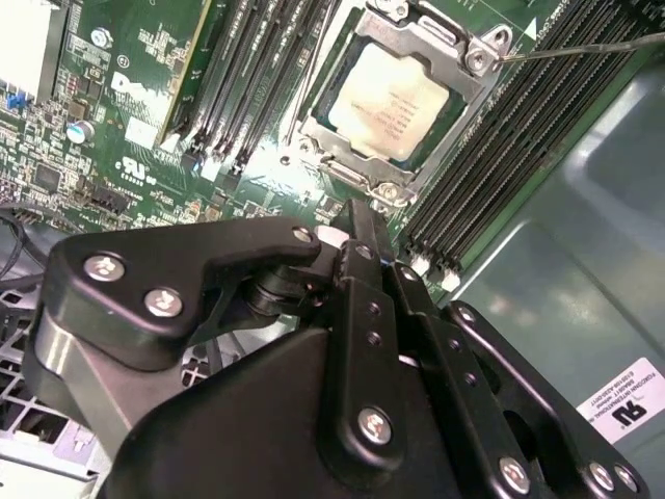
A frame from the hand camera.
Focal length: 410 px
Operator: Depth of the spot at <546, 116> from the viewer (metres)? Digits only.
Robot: 0.190
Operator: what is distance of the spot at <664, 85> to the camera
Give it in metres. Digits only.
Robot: 0.176
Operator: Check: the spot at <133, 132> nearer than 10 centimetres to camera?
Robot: no
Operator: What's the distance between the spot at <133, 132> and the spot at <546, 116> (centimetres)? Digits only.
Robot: 19.6
